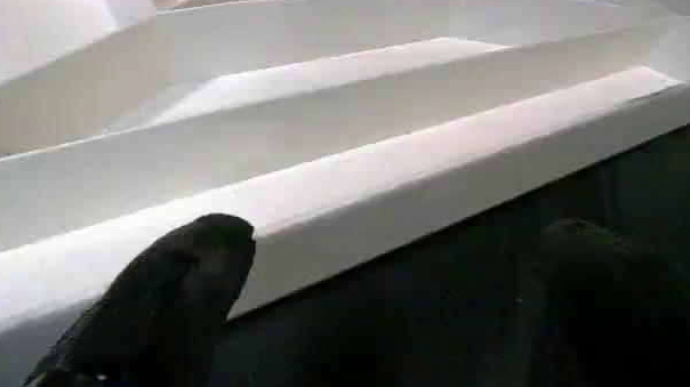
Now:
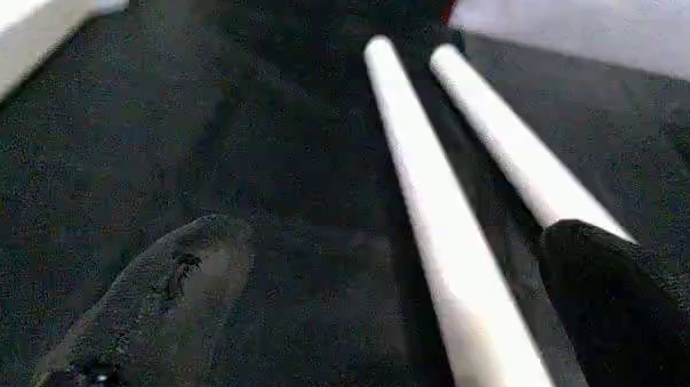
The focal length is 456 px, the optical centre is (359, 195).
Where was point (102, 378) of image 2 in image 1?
on the gripper
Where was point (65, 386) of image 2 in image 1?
on the gripper
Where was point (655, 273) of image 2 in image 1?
on the gripper
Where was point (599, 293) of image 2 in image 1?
on the gripper
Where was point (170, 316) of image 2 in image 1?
on the gripper
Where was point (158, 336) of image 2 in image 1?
on the gripper
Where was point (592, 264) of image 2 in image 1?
on the gripper
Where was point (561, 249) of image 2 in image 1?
on the gripper
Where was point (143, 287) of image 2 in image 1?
on the gripper
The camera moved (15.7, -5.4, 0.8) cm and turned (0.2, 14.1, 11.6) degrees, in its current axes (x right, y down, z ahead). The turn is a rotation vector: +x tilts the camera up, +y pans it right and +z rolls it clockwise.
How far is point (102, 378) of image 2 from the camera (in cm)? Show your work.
Match in image 1: it moves with the camera, so can't triangulate
Depth: about 5.4 cm
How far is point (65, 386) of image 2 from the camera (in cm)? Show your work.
Match in image 1: it moves with the camera, so can't triangulate
Depth: about 5.2 cm
